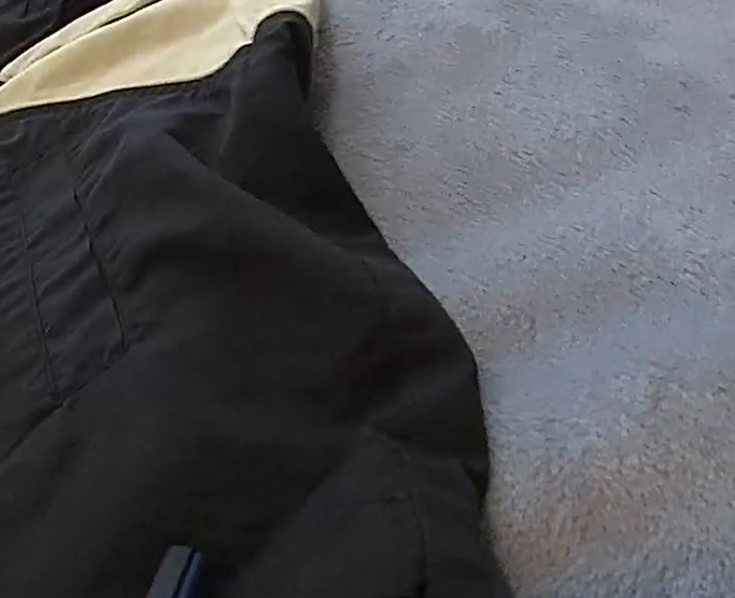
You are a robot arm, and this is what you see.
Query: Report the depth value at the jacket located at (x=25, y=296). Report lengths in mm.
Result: 192mm
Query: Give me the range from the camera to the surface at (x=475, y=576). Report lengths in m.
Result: 0.09m
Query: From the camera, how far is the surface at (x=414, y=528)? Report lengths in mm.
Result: 102mm
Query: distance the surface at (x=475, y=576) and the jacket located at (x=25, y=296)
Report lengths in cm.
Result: 17cm
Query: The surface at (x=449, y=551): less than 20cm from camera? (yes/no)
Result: yes
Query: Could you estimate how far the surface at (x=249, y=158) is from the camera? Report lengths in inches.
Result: 7in
